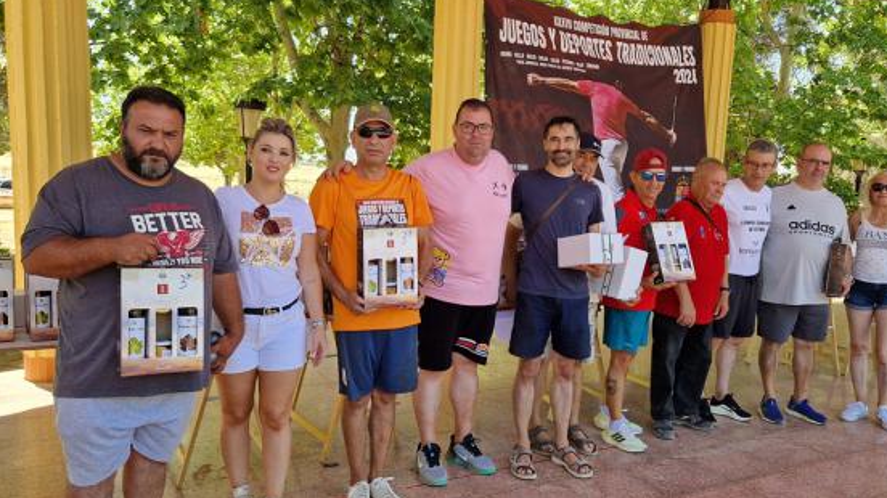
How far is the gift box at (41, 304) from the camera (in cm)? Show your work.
Opposite edges: (41, 276), (41, 340)
Actual size ~ 29.3 cm
Size in the image = 340 - 276 = 64 px
Focal length ~ 710 px
Distance = focal length * actual size / size in the image = 710 * 29.3 / 64 = 325.0 cm
